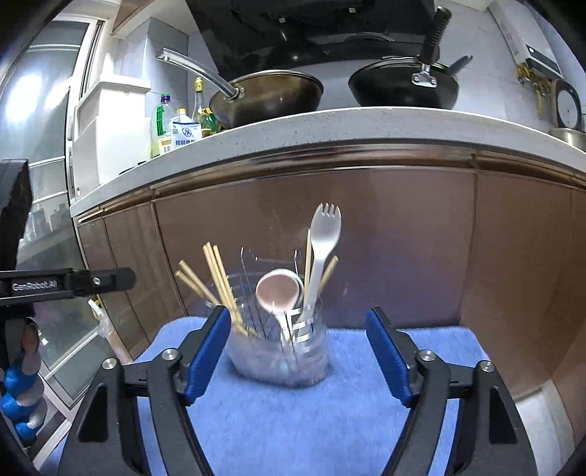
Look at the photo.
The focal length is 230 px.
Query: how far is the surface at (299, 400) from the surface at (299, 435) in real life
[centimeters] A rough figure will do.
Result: roughly 5 cm
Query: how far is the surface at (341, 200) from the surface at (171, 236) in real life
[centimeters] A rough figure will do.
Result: roughly 32 cm
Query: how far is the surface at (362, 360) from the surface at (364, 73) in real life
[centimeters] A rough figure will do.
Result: roughly 59 cm
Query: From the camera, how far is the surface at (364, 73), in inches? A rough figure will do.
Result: roughly 16 in
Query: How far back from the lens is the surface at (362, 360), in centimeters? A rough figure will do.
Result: roughly 29 cm
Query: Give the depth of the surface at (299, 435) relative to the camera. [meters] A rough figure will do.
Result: roughly 0.19 m
